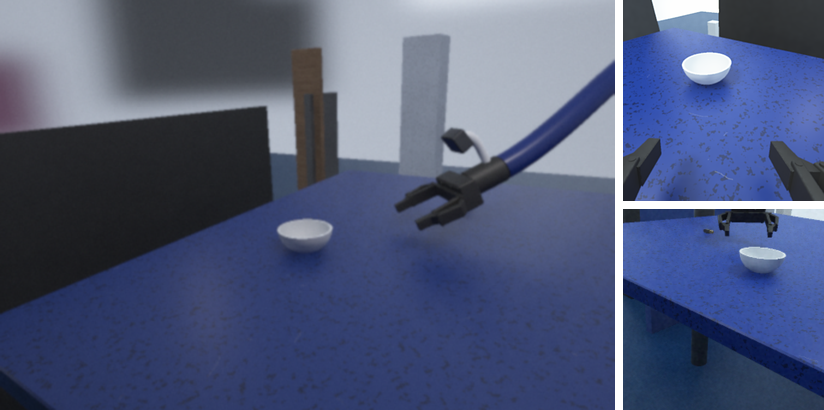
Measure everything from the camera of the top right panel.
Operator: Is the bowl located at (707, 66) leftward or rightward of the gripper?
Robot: left
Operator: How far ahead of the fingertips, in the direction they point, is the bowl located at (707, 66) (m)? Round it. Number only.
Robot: 0.19
